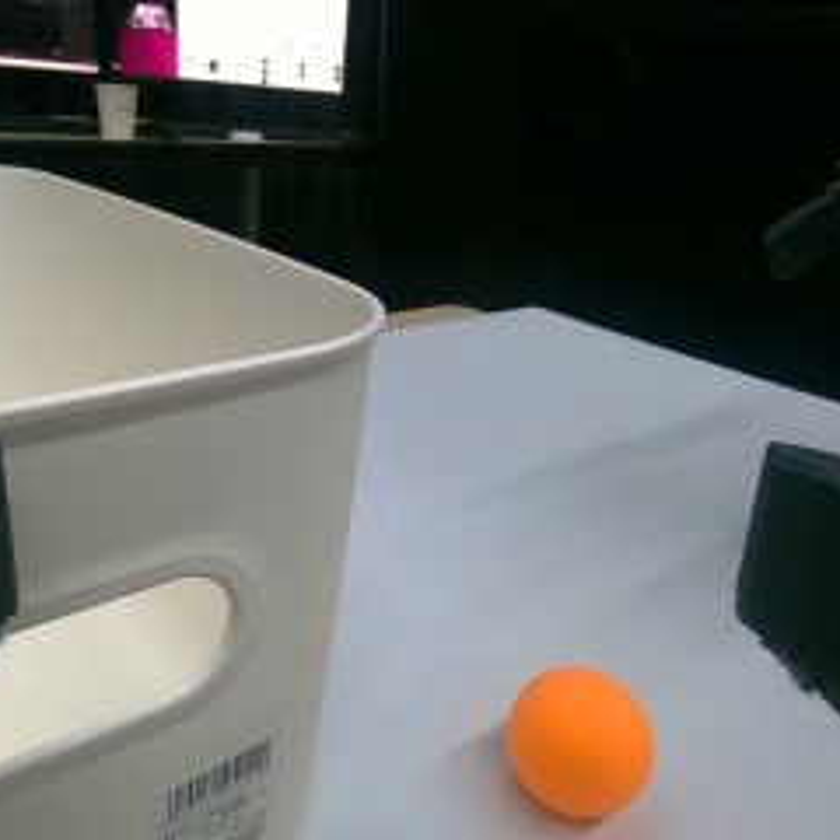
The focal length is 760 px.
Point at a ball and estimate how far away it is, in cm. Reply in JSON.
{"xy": [582, 740], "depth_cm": 20.6}
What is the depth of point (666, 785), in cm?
23.7
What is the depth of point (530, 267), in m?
1.433
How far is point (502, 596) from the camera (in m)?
0.320
